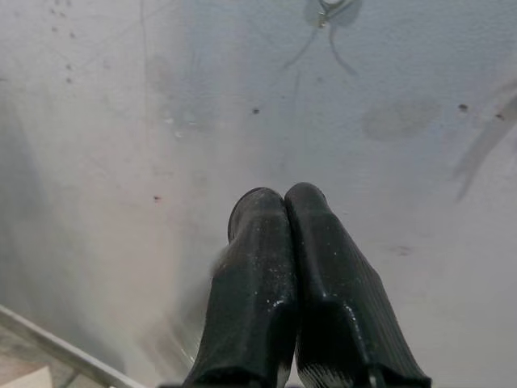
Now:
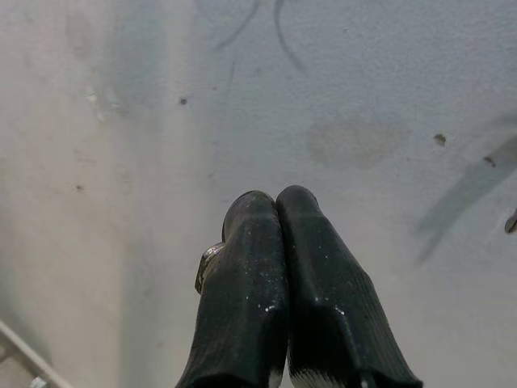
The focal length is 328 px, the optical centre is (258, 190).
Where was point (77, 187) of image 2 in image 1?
[155, 197]
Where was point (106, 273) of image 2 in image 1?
[183, 269]
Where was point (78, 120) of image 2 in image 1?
[155, 140]
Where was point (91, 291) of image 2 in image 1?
[168, 289]
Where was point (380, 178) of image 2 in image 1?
[422, 142]
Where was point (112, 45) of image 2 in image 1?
[189, 76]
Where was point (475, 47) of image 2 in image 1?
[479, 43]
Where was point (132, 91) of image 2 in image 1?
[208, 110]
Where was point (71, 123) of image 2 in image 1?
[148, 144]
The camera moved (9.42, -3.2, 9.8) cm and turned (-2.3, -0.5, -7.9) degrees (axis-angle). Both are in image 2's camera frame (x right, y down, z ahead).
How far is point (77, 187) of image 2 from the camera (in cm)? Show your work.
In image 1: (155, 197)
Lens distortion: small
With the camera's turn undone = (155, 197) rotated by (2.3, 0.5, 7.9) degrees = (159, 170)
Shift in x = 159 - 77 = 82 px
Pixels from centre = 159 - 258 = -99 px
Depth = (focal length * move right - pixels from centre * move ahead) / shift = (328 * 9.42 - (-99) * 9.8) / 82 = (3089.76 - (-970.2)) / 82 = 4059.96 / 82 = 49.5 cm
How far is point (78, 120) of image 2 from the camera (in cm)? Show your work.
In image 1: (155, 140)
Lens distortion: small
With the camera's turn undone = (155, 140) rotated by (2.3, 0.5, 7.9) degrees = (166, 113)
Shift in x = 166 - 78 = 88 px
Pixels from centre = 166 - 258 = -92 px
Depth = (focal length * move right - pixels from centre * move ahead) / shift = (328 * 9.42 - (-92) * 9.8) / 88 = (3089.76 - (-901.6)) / 88 = 3991.36 / 88 = 45.4 cm
